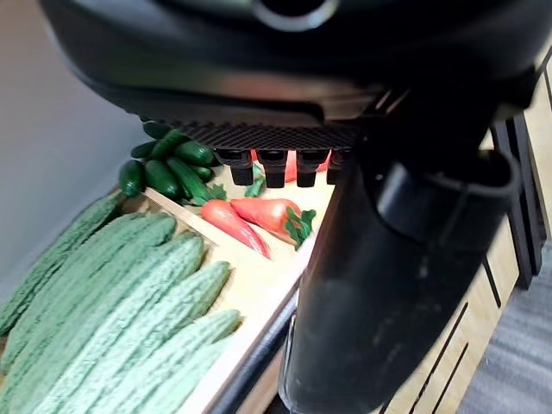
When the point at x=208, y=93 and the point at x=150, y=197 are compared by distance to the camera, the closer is the point at x=208, y=93.
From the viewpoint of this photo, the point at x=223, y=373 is 17.8cm away.
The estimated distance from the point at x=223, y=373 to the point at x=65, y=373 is 20.5cm.
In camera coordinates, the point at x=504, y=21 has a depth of 3.8cm.
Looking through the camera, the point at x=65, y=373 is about 26.2cm away.
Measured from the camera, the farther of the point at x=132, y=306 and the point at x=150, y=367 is the point at x=132, y=306.
